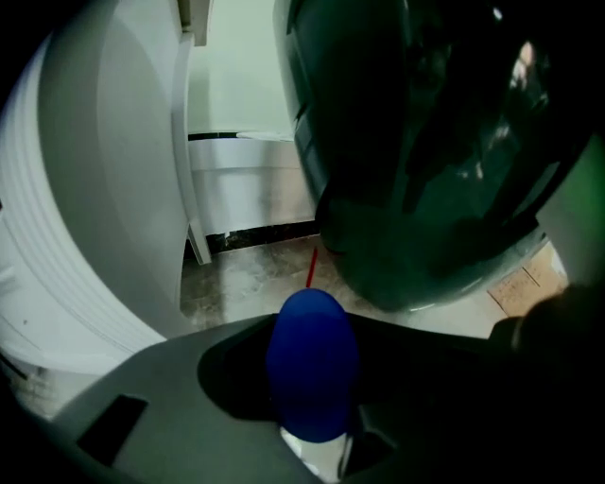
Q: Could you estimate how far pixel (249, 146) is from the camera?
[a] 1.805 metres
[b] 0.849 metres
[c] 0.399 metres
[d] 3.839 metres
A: [c]
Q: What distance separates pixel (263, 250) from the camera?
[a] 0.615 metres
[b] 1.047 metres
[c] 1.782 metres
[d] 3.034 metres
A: [a]
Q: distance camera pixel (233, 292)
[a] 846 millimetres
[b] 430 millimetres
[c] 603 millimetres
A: [b]
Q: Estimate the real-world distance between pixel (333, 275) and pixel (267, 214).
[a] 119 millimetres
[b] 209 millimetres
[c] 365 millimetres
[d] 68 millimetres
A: [c]
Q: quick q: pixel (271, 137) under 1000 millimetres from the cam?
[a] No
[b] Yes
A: [b]
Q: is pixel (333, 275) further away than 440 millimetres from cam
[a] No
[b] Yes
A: [b]
